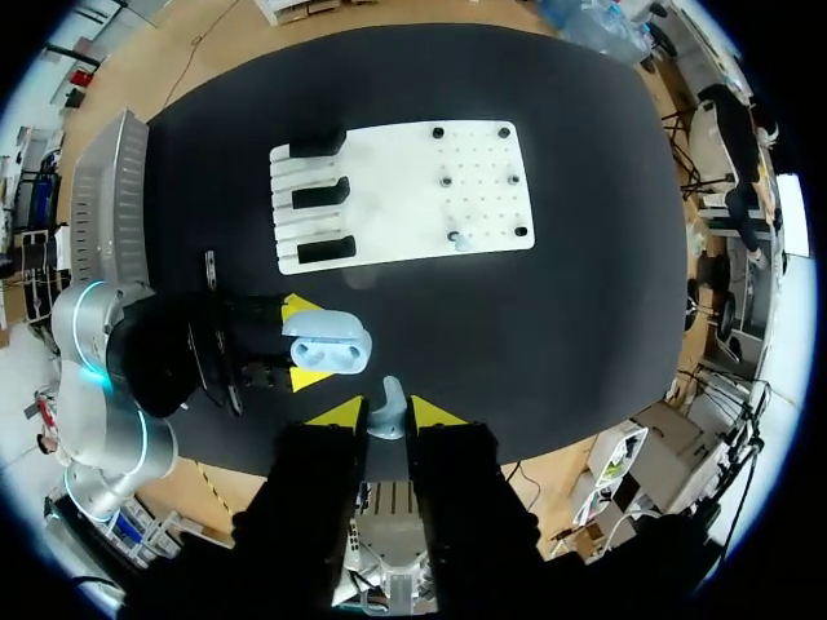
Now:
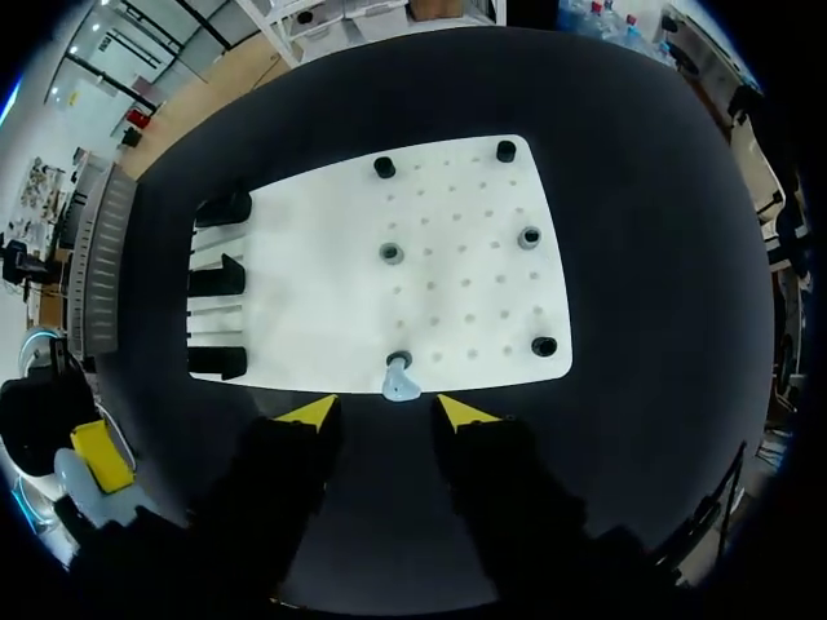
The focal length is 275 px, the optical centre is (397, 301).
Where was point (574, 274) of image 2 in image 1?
[534, 199]
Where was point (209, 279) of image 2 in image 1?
[323, 192]
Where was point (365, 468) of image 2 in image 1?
[430, 306]
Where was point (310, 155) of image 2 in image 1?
[378, 114]
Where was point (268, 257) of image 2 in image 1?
[358, 180]
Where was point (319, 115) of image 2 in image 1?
[378, 84]
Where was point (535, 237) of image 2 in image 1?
[516, 179]
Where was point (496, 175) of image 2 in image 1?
[498, 144]
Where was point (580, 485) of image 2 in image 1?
[547, 314]
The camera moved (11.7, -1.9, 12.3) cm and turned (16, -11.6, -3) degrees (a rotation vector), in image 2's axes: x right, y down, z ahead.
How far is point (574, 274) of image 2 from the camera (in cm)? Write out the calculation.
Same point in image 1: (534, 199)
Lens distortion: too large to triangulate
Depth by eye ≈ 13.9 cm
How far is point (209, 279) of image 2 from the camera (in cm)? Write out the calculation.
Same point in image 1: (323, 192)
Lens distortion: too large to triangulate
Depth by eye ≈ 16.8 cm
